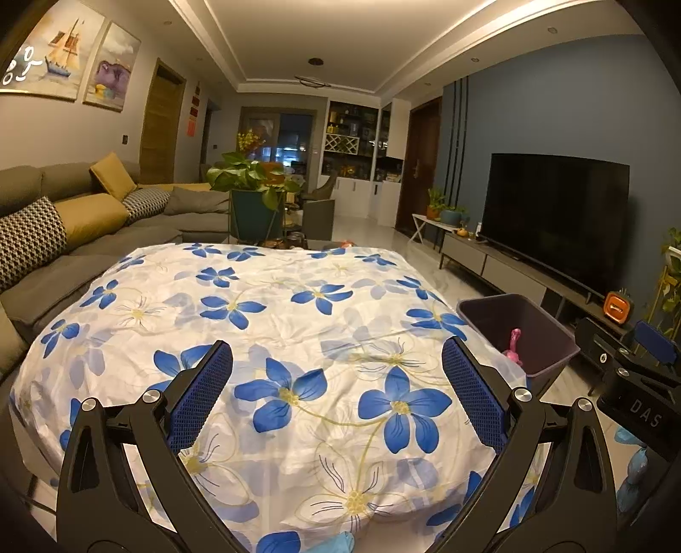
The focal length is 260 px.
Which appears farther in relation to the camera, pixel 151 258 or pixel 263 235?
pixel 263 235

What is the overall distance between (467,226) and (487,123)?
4.024 ft

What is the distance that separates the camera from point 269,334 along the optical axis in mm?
326

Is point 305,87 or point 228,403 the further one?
point 305,87

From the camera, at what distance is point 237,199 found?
0.70 m

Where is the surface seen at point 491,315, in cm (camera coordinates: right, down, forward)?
(35.3, 10.1, 51.9)

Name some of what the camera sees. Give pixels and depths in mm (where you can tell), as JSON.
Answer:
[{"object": "floral tablecloth", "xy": [264, 323], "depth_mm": 346}, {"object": "grey sofa", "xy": [57, 282]}, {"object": "bag", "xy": [512, 347], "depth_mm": 432}, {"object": "potted plant", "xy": [251, 191], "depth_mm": 686}]

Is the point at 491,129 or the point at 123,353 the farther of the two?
the point at 491,129

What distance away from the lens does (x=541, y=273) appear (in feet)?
4.79

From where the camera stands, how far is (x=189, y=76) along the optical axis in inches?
97.51

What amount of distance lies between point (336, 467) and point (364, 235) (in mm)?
3613

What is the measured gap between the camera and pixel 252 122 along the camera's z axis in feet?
14.62

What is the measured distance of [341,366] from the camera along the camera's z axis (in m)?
0.29

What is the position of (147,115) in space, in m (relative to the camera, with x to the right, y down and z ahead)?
(-2.176, -1.781, 1.925)

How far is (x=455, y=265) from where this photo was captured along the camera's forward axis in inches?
104.31

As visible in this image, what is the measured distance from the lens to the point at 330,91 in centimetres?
424.3

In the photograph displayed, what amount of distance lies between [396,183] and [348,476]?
485.3 cm

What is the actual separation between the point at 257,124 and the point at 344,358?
17.954 feet
